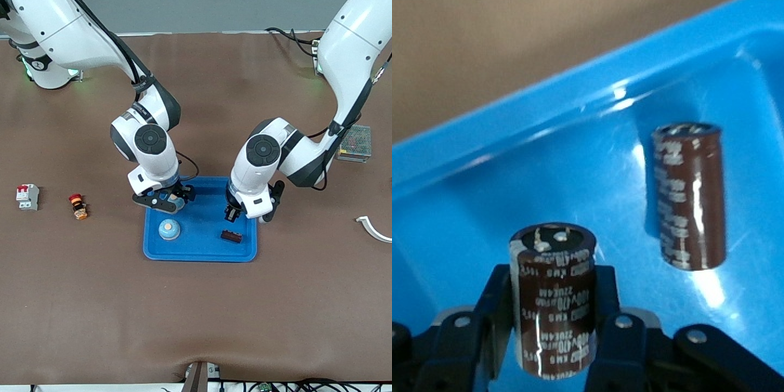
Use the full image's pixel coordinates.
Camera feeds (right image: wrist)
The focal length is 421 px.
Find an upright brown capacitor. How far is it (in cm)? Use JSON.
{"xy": [553, 293], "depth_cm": 13.4}
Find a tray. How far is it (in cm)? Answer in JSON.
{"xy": [446, 196], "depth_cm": 19.4}
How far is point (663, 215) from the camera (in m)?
0.189
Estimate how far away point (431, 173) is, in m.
0.161
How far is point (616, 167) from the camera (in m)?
0.197
